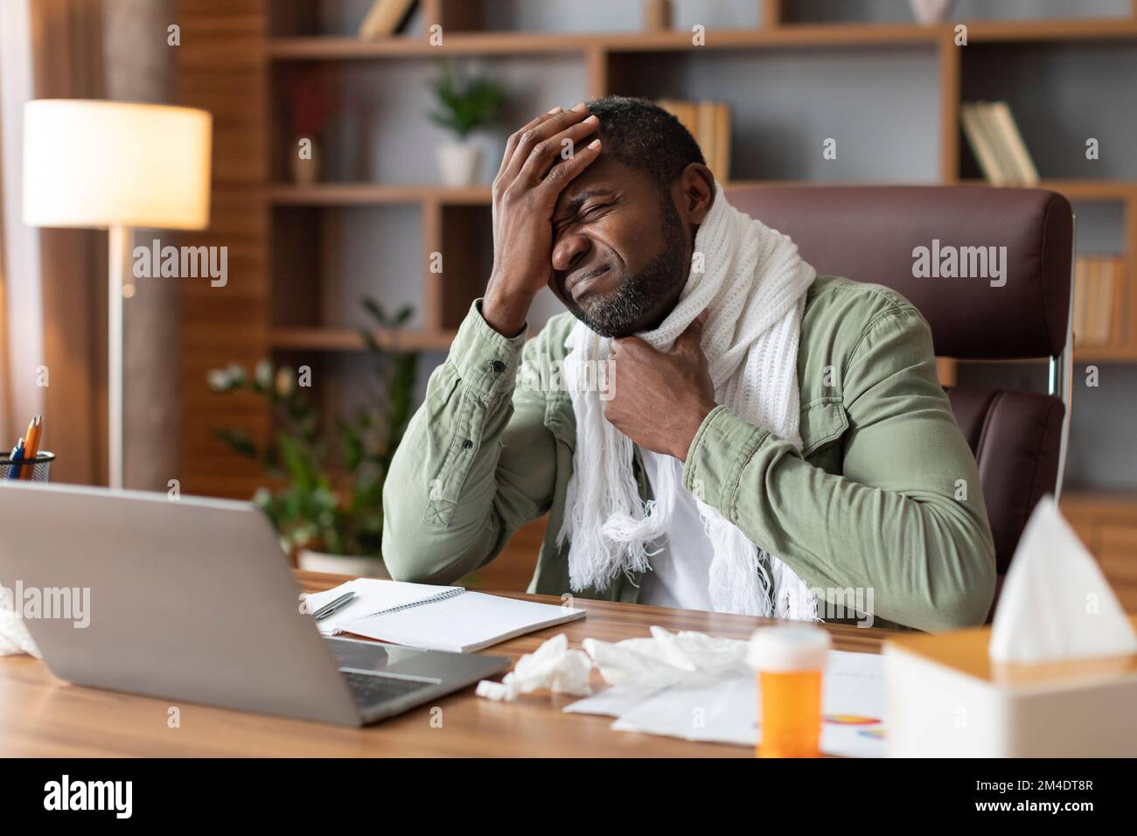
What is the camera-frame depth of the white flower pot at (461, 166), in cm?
325.6
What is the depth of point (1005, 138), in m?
2.875
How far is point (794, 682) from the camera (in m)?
0.757
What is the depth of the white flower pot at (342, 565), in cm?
288.7
